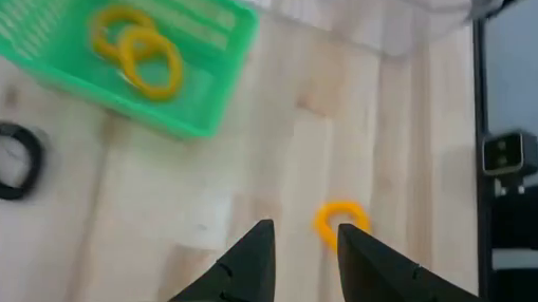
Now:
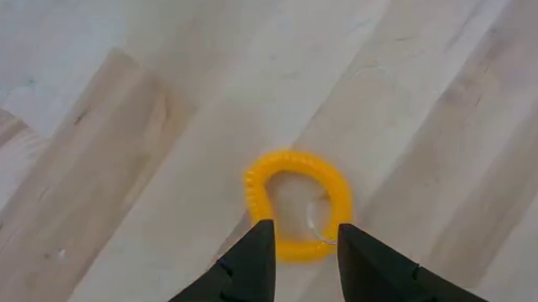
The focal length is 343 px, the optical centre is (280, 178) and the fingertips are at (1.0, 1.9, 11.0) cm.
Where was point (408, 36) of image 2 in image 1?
[348, 133]
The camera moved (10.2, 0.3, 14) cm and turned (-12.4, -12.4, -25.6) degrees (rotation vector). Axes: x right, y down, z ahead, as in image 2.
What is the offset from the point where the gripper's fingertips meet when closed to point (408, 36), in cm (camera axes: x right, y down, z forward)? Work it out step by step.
In image 1: (348, 133)
Lens distortion: small
Without the rotation = (348, 133) rotated by (12.4, 12.4, 25.6) degrees = (465, 107)
Parallax in y = 107 - 36 = 71 px
Pixels from centre = 107 - 178 = -71 px
Depth = (focal length × move down - pixels from centre × move ahead) / parallax = (343 × 0.3 - (-71) × 14) / 71 = (102.9 - (-994)) / 71 = 1096.9 / 71 = 15.4 cm
Right of the camera = (x - centre x) × depth / focal length = (408 - 280) × 15.4 / 343 = 5.7 cm
Down from the camera = (y - centre y) × depth / focal length = (36 - 178) × 15.4 / 343 = -6.4 cm
Offset = (right, down, depth) - fingertips = (5.7, -6.4, 15.4) - (1.0, 1.9, 11.0) = (4.7, -8.3, 4.4) cm
Would closing now pinch that exact spot? no
